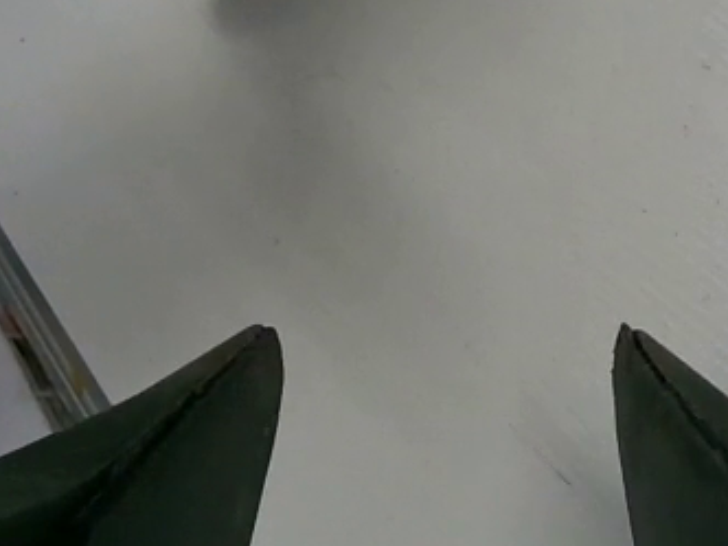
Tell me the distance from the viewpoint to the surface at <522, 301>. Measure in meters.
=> The surface at <522, 301> is at a depth of 0.312 meters.
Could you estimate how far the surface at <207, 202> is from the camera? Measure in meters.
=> Looking through the camera, the surface at <207, 202> is about 0.431 meters away.
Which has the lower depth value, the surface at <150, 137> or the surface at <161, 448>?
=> Of the surface at <150, 137> and the surface at <161, 448>, nearest the camera position is the surface at <161, 448>.
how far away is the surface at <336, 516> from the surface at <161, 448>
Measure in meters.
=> Between the surface at <161, 448> and the surface at <336, 516>, the distance is 0.274 meters.
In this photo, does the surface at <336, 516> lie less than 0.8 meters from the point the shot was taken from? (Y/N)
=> Y
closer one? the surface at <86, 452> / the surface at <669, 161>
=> The nearer to the camera, of the surface at <86, 452> and the surface at <669, 161>, is the surface at <86, 452>.
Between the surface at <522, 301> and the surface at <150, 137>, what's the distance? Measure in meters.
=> Measured point to point, the surface at <522, 301> and the surface at <150, 137> are 0.242 meters apart.
